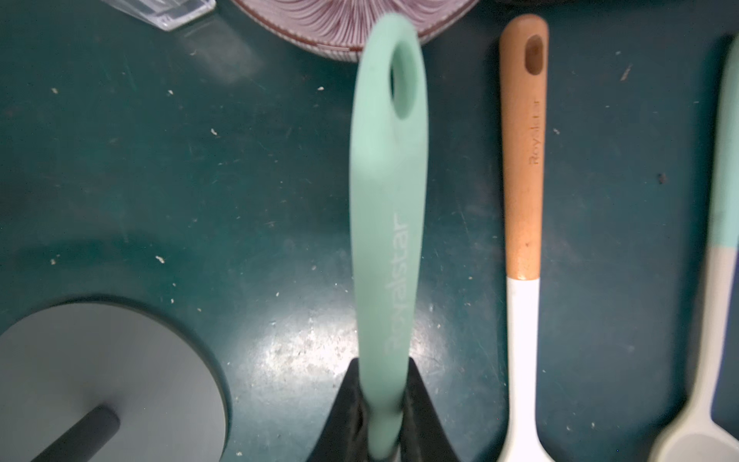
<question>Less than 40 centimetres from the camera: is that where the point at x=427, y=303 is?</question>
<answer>yep</answer>
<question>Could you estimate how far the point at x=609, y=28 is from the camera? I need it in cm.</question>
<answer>Along the camera's viewing axis, the point at x=609, y=28 is 14.1 centimetres out.</answer>
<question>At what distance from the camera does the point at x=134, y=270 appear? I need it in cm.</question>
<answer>The point at x=134, y=270 is at a depth of 15.0 centimetres.</answer>
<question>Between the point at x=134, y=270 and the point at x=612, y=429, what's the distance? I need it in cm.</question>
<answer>From the point at x=134, y=270 to the point at x=612, y=429 it is 32.3 centimetres.</answer>
